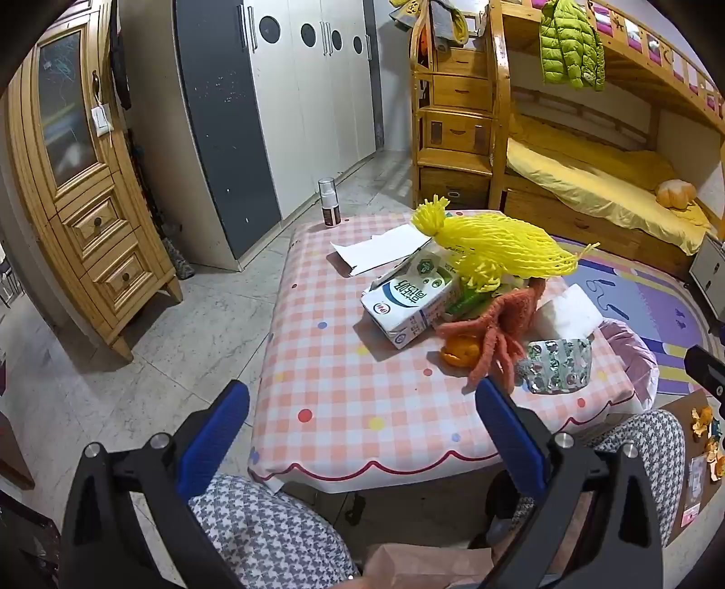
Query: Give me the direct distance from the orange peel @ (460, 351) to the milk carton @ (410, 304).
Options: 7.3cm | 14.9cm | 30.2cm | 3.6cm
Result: 7.3cm
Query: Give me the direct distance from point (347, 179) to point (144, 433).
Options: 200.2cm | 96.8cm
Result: 200.2cm
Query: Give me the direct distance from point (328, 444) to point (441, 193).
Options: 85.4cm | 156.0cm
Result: 156.0cm
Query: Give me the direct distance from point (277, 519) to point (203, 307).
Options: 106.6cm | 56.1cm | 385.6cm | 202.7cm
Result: 106.6cm
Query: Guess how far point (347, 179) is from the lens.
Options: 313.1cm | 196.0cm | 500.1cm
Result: 196.0cm
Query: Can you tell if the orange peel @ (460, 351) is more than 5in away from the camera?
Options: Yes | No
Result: Yes
